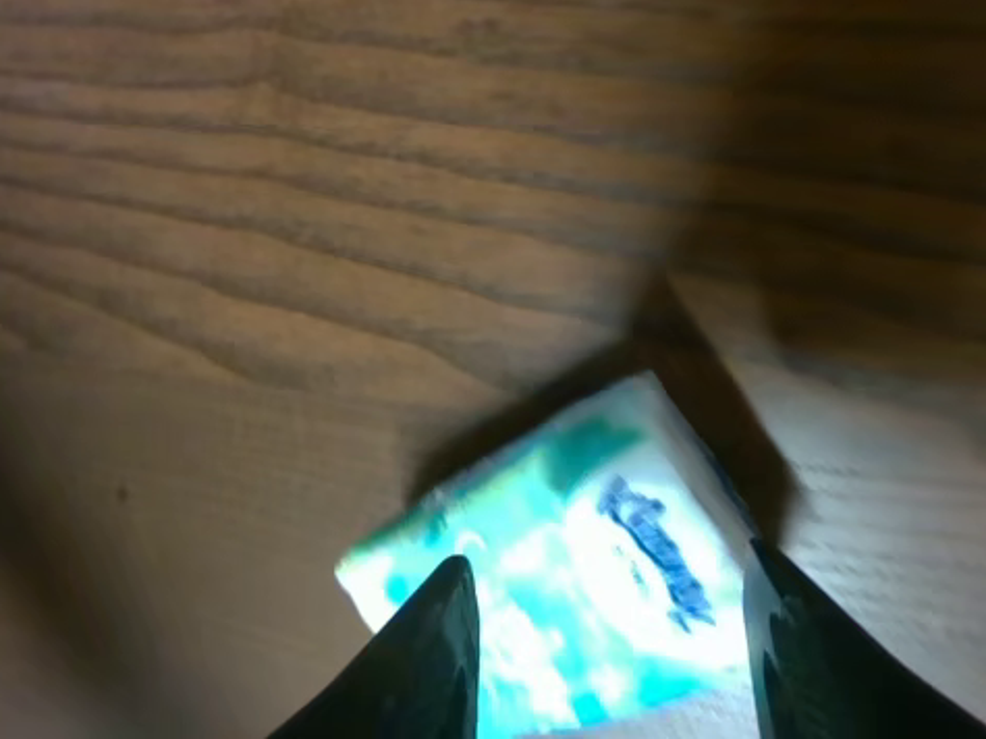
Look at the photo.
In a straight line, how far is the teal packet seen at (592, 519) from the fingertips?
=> 2.0 cm
